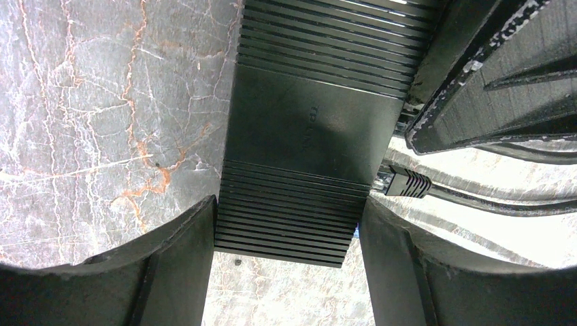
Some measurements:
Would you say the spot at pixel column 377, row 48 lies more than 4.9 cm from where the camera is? yes
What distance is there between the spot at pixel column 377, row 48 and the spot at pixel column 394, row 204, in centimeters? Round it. Roughly 9 cm in a straight line.
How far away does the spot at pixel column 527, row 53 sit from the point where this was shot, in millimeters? 76 mm.
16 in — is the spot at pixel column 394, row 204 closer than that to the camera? yes
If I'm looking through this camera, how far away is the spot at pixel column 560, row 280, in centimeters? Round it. Approximately 4 cm.
